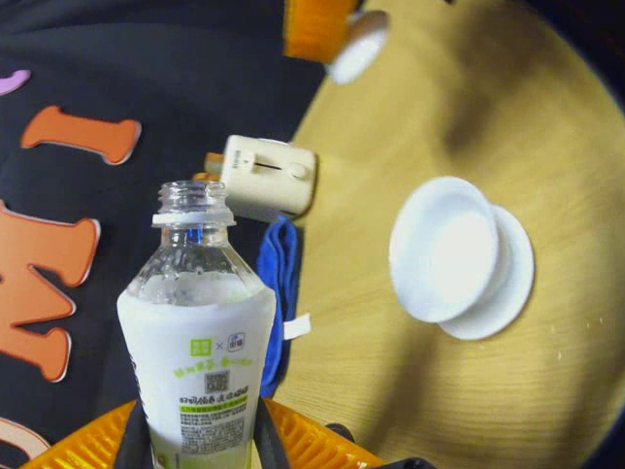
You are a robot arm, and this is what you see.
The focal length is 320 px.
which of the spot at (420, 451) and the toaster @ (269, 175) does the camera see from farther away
The toaster @ (269, 175) is further away.
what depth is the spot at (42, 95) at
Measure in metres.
Roughly 0.529 metres.
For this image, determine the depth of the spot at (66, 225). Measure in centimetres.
Its depth is about 47.0 centimetres.
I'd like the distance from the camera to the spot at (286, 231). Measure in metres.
It's 0.529 metres away.
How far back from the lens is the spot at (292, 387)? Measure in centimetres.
Somewhere near 37.7 centimetres.
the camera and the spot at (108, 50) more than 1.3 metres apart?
Nope
